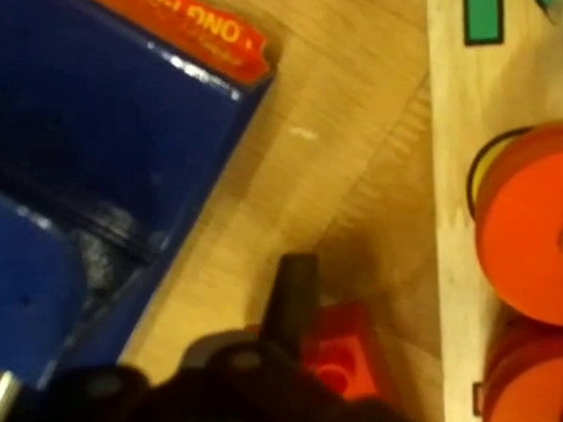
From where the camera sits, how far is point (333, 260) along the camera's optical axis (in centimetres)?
18.9

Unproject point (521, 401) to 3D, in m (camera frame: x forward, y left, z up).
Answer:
(0.158, -0.048, -0.039)

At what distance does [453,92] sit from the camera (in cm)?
16.4

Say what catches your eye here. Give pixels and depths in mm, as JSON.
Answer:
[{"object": "blue rack", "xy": [40, 34], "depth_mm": 150}, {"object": "wooden board", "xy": [486, 100], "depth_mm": 163}, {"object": "red brick", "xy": [340, 344], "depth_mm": 175}]

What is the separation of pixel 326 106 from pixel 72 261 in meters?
0.084

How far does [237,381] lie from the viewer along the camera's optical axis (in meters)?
0.114

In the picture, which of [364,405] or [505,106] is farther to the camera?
[505,106]

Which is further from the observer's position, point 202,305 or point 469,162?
point 202,305

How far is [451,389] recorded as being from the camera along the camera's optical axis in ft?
0.611

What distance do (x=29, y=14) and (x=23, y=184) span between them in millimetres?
32

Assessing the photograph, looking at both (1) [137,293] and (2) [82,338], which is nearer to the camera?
(2) [82,338]

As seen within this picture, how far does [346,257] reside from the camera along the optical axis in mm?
188

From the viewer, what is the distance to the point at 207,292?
19.8 centimetres

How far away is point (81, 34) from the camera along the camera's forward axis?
14.8 cm

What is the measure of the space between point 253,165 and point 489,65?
0.058 metres

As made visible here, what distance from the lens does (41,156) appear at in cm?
15.8

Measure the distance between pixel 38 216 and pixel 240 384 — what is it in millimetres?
35

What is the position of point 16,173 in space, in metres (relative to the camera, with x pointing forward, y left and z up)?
(0.160, 0.050, 0.007)
